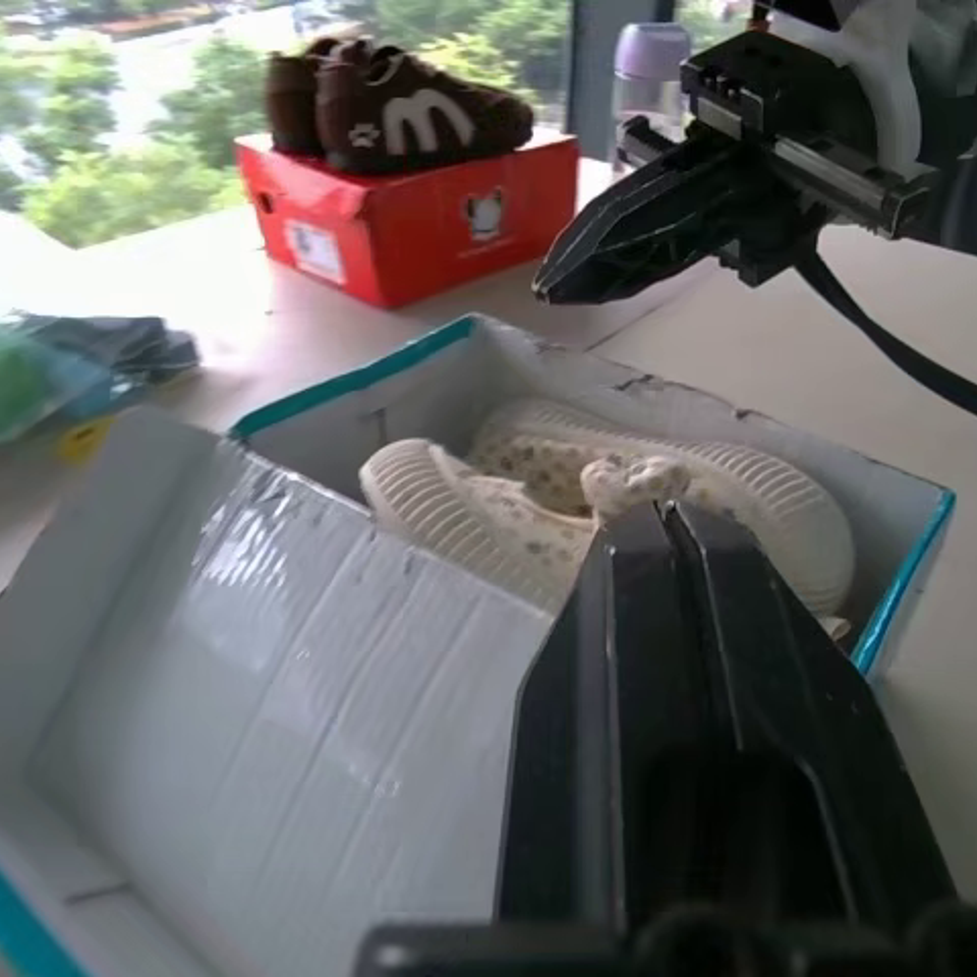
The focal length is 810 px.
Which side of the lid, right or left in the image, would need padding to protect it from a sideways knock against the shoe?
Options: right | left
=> left
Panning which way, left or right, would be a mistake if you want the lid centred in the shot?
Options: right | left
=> left
